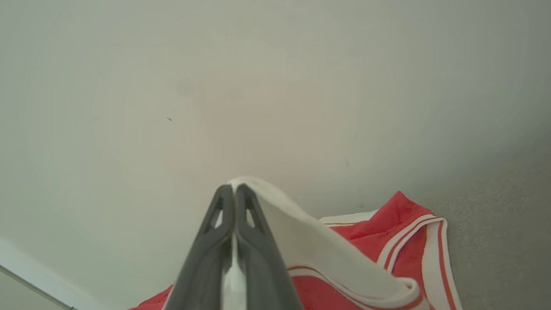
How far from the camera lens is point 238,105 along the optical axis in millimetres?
393

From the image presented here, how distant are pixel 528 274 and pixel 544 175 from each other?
0.094 meters

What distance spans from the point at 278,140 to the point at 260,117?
46 millimetres

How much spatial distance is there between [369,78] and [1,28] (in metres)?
0.539

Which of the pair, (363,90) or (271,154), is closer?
(363,90)

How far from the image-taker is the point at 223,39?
34.3cm

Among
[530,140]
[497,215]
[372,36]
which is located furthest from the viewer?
[530,140]

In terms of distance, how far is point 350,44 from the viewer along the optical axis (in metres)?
0.332

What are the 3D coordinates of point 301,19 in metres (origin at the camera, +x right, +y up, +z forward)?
(0.030, 0.156, 0.322)

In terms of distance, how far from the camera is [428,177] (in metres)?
0.417

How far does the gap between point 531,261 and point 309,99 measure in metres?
0.266

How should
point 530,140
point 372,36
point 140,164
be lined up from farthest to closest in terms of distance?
point 140,164 → point 530,140 → point 372,36

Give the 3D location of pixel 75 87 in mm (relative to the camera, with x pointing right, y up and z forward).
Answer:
(-322, 110, 410)

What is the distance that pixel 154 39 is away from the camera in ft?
1.161

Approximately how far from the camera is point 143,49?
0.363 m

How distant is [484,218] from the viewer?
0.771ft

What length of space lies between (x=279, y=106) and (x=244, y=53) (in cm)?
8.5

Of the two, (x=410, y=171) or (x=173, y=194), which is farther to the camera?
(x=173, y=194)

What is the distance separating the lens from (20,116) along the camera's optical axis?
45.2cm

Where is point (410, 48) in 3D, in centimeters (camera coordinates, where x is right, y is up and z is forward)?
(15.1, 12.0, 32.7)

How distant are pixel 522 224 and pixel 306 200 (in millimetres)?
293

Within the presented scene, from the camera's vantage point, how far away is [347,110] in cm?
37.8

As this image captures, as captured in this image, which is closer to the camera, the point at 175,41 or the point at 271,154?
the point at 175,41
